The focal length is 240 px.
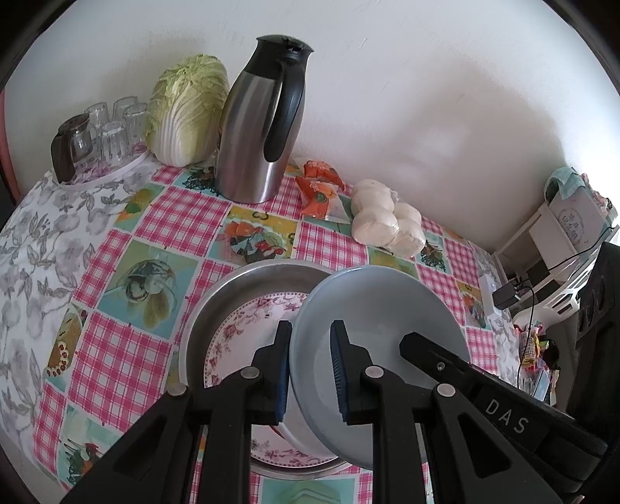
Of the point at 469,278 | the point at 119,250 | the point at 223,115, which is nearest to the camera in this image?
the point at 119,250

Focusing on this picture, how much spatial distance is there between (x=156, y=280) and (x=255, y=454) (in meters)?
0.234

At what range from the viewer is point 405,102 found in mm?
383

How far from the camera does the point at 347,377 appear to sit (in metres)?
0.078

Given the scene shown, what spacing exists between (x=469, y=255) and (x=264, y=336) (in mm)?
590

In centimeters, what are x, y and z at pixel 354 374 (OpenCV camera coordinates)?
(1.7, 3.9, 7.9)

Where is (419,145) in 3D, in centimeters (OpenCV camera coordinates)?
(25.7, -28.1, 45.8)

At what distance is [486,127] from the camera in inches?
14.78

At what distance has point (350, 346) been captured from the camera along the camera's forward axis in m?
0.096

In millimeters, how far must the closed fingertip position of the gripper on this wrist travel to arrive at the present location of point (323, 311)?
13

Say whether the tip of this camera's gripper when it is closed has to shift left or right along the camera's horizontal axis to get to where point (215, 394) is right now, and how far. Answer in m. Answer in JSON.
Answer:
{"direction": "left", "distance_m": 0.032}

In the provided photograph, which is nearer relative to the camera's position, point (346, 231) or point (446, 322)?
point (446, 322)

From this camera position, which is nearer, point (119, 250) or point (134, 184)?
point (119, 250)

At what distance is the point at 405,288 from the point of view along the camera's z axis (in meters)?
0.144

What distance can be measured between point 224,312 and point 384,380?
188 mm

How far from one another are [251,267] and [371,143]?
1.346ft

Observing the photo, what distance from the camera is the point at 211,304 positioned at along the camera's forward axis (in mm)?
218

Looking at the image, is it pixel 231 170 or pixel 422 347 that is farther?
pixel 231 170

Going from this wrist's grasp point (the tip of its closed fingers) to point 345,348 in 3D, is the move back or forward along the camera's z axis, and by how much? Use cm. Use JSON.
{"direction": "back", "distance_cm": 3.5}

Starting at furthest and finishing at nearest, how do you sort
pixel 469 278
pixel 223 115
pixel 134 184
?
pixel 469 278 → pixel 134 184 → pixel 223 115

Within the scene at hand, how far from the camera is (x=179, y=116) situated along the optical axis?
0.272m

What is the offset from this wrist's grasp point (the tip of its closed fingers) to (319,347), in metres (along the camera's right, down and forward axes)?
(0.006, 0.012, 0.003)

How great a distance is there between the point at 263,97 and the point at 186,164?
208mm

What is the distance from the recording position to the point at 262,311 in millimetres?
243

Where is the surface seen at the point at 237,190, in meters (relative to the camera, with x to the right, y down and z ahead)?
(-0.118, -0.125, 0.365)

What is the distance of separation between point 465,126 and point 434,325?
1.720 feet

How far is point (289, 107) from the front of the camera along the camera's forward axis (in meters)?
0.221
